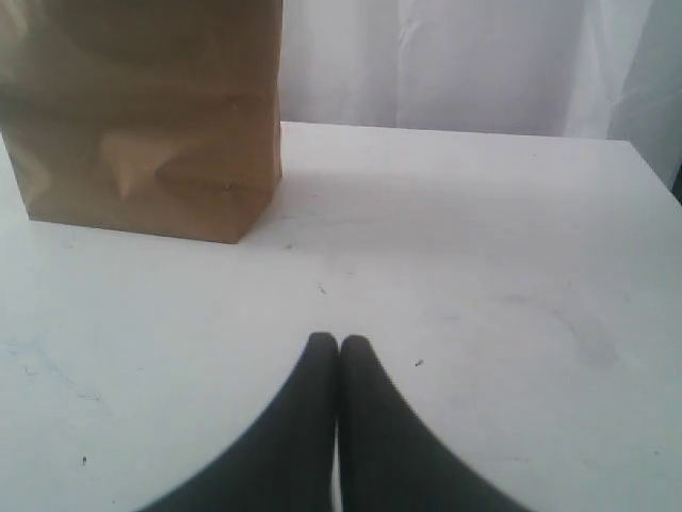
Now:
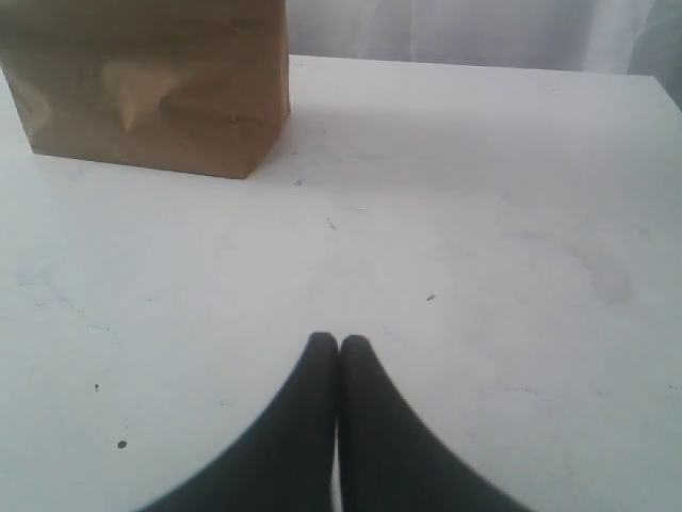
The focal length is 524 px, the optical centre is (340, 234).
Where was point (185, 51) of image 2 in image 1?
[182, 125]
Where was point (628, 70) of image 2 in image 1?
[607, 136]
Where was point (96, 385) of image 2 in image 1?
[84, 458]
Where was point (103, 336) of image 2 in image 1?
[92, 407]
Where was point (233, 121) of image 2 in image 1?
[227, 188]
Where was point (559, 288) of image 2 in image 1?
[545, 353]
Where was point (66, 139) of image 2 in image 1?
[63, 206]
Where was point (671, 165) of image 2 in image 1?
[649, 229]
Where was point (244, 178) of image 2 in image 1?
[236, 243]
